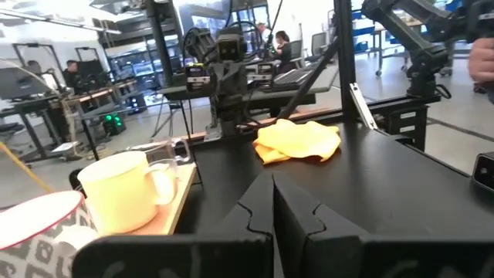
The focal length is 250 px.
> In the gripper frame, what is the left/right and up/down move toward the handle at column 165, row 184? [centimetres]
To center the handle at column 165, row 184 on the tool axis, the gripper moves 12 centimetres to the left and 11 centimetres down.
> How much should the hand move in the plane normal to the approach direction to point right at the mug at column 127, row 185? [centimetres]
The in-plane displacement from the gripper axis to the mug at column 127, row 185 amounts to 16 centimetres to the left and 10 centimetres down.
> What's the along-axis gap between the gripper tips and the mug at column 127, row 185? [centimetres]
Moving straight along its axis, the tool tip reaches the level of the mug at column 127, row 185 after 16 centimetres.
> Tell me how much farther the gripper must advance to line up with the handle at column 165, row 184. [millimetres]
Moving straight along its axis, the tool tip reaches the level of the handle at column 165, row 184 after 201 millimetres.
